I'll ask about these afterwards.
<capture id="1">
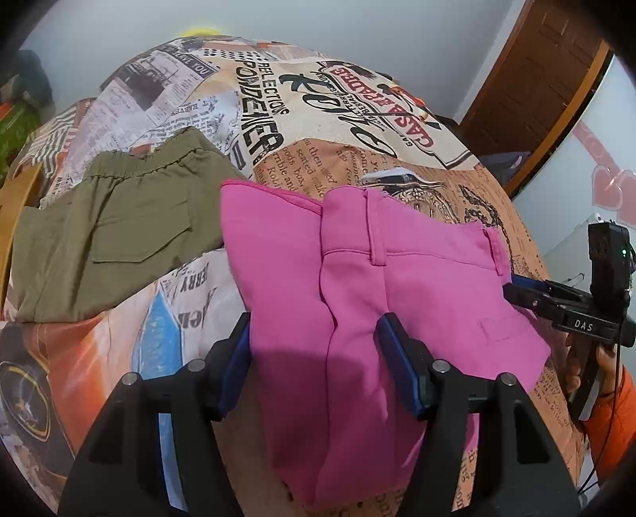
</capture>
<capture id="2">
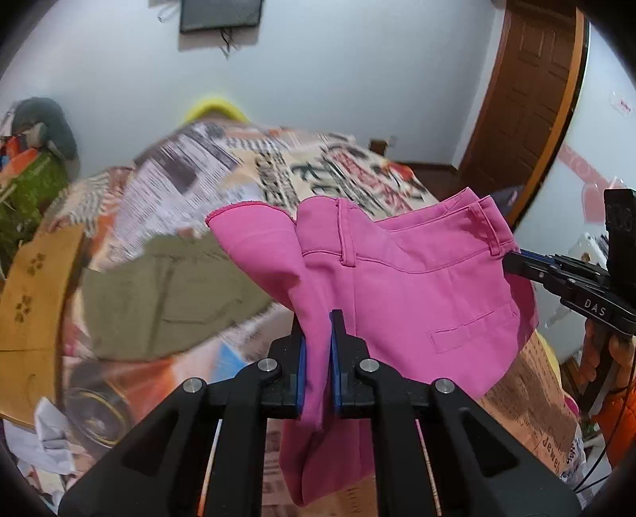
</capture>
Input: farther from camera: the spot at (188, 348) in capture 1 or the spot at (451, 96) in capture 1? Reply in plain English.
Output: The farther one is the spot at (451, 96) in capture 1.
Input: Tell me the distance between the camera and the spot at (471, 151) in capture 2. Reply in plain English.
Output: Around 71.2 in.
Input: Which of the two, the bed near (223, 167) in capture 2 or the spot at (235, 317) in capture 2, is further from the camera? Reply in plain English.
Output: Farther: the bed near (223, 167) in capture 2
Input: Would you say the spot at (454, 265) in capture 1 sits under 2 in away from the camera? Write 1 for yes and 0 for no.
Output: 0
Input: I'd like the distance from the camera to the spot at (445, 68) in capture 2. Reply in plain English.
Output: That's 50.2 in.
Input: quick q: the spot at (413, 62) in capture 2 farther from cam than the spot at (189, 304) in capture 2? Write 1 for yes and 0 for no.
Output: 1
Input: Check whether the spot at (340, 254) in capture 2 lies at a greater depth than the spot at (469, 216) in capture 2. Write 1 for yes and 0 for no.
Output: 0
